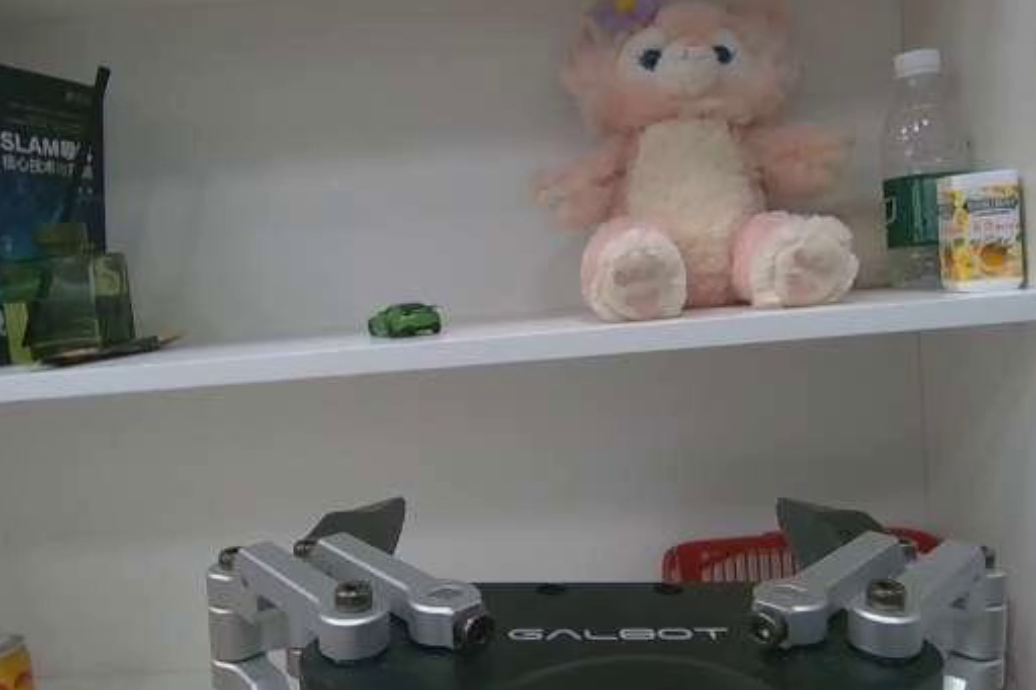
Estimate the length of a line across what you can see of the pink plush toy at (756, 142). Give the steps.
Actual size ≈ 19.9 cm
Edge pixels: (591, 154), (847, 137)
Apparent size = √((847 - 591)² + (154 - 137)²) = 257 px
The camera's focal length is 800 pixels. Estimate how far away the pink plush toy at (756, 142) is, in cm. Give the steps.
Depth = focal length · actual size / apparent size = 800 · 19.9 / 257 = 61.9 cm
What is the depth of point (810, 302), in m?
0.536
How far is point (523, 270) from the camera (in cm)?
76.2
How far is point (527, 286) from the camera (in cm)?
76.3
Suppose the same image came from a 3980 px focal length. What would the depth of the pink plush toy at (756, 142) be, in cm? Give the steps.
Depth = focal length · actual size / apparent size = 3980 · 19.9 / 257 = 308.2 cm
